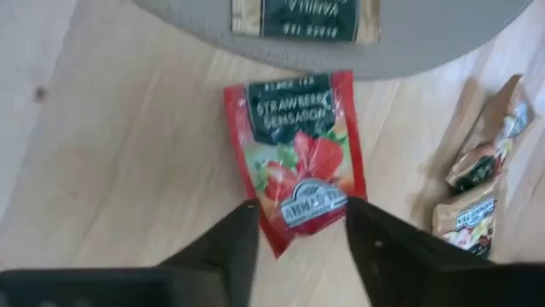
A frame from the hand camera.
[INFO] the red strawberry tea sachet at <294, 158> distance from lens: 10.2 centimeters
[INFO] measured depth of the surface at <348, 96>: 10.8 centimeters
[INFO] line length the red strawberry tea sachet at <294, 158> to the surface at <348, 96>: 3.3 centimeters
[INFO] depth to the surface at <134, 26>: 9.4 centimeters
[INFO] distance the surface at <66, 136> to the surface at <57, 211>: 2.8 centimeters
